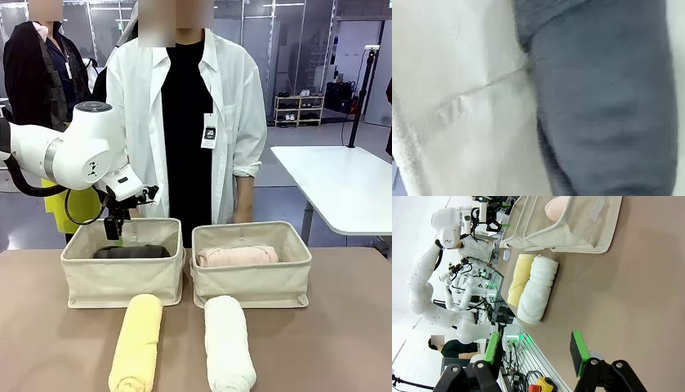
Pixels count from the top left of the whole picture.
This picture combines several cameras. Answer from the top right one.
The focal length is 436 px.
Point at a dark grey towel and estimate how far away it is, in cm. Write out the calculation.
Pixel: (597, 93)
Opposite edges: (530, 70), (671, 60)
Size in pixels = √((671 - 530)² + (70 - 60)²) = 141 px
Physical size ≈ 7.5 cm
Distance from the camera = focal length × physical size / size in pixels = 436 × 7.5 / 141 = 23.2 cm
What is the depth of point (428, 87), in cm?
20.5
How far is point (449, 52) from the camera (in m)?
0.216
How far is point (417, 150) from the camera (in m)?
0.191
